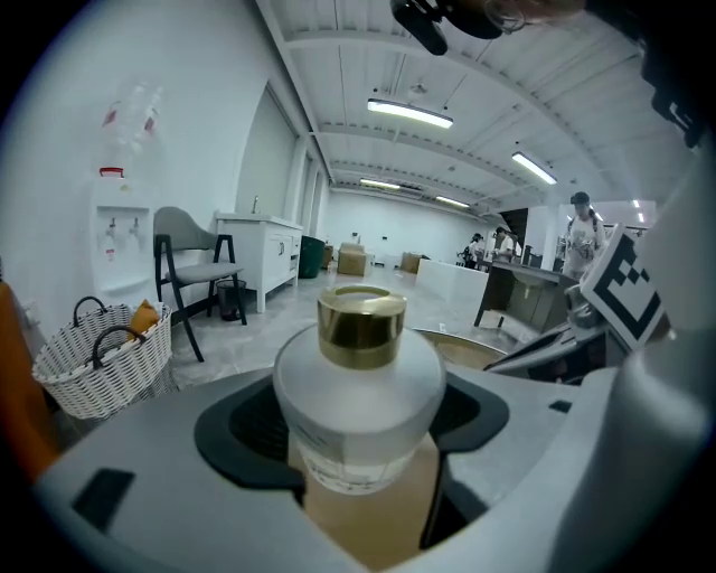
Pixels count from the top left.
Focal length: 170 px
Query: How far back from the lens is point (310, 269)? In cm, please. Format: JSON
Result: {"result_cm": 267}
Query: How far back from the lens is point (349, 227)? In cm, please. Format: JSON
Result: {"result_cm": 526}
Query: How far back from the lens is point (303, 179)? In cm, please. Format: JSON
Result: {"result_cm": 341}
Query: How far back from the lens is point (423, 184)? In cm, please. Format: JSON
Result: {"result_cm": 434}
Query: How far back from the lens is point (493, 193)? In cm, please. Format: JSON
Result: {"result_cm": 391}
